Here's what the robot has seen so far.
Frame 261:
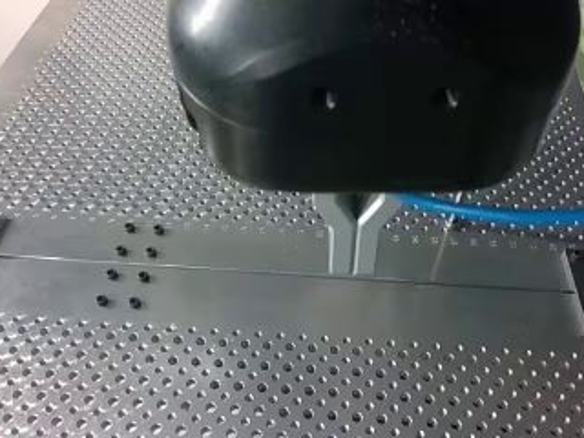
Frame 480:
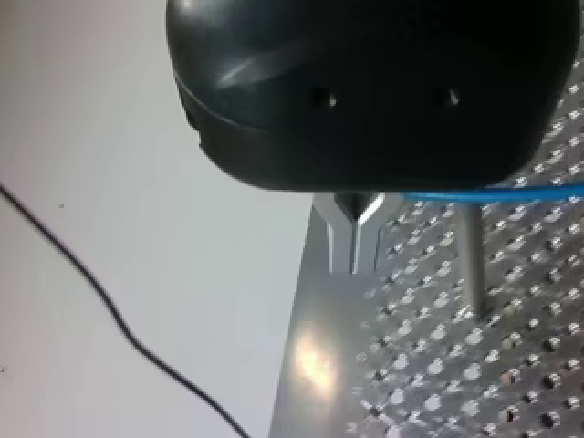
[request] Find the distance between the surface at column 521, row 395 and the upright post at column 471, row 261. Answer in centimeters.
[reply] Straight line: 9.6 cm.
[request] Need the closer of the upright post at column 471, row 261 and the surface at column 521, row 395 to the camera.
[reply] The upright post at column 471, row 261 is closer to the camera.
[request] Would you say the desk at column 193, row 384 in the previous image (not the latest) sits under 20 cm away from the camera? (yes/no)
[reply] no
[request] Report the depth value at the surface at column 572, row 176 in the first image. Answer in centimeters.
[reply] Close to 63.1 cm.
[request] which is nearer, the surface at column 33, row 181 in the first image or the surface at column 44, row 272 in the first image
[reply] That's the surface at column 44, row 272 in the first image.
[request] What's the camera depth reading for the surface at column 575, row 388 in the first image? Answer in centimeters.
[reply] The depth is 46.1 cm.
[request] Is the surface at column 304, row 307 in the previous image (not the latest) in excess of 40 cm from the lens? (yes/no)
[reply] yes
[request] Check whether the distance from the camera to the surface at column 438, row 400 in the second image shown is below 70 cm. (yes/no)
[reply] yes
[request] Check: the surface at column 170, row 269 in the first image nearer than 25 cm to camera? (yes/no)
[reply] no
